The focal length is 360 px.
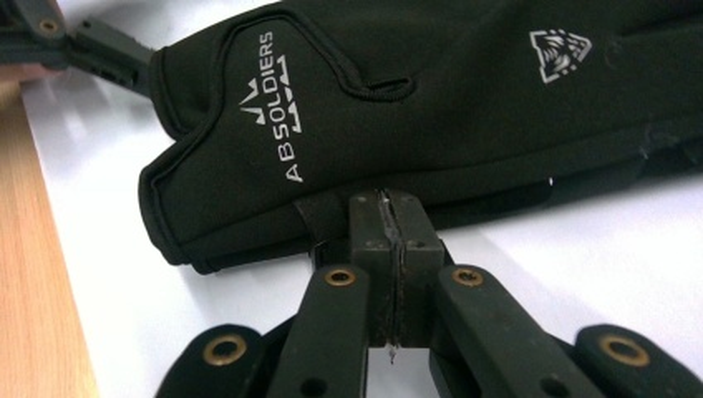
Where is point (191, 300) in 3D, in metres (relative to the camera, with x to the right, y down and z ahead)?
(-0.061, 0.039, 0.136)

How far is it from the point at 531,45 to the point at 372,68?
0.05m

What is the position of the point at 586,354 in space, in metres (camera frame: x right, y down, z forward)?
(0.036, 0.024, 0.054)

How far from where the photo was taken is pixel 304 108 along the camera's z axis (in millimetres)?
118

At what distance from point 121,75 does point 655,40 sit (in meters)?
0.19

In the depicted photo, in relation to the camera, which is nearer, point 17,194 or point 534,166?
point 534,166

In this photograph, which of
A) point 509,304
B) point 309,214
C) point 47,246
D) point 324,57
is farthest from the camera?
point 47,246

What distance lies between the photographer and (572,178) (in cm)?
11.7

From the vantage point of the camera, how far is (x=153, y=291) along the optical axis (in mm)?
141

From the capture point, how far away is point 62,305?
15.0 cm

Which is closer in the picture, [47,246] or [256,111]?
[256,111]

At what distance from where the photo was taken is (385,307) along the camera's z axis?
0.258 feet

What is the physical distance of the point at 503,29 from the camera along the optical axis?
11.3cm

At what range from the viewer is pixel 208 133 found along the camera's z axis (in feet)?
0.41

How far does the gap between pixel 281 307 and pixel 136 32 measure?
0.628 feet

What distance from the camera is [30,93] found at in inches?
8.15

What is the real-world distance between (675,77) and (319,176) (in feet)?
0.37

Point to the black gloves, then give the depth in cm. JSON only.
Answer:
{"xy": [398, 108], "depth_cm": 11.3}
